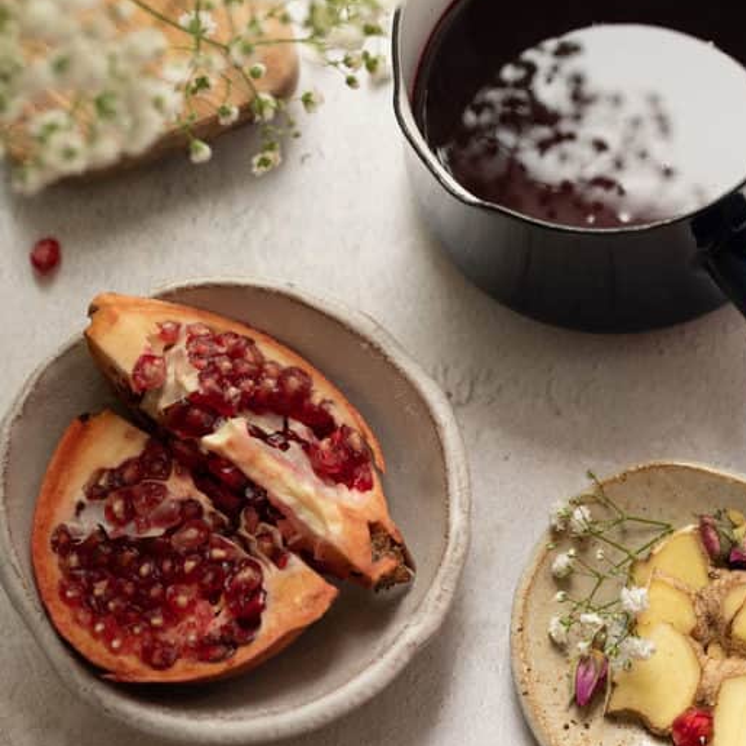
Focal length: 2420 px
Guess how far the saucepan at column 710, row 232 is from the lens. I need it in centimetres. 70.3 cm
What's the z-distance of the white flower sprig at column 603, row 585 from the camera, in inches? 30.0 in
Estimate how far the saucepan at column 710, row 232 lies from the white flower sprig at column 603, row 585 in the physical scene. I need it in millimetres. 130 mm
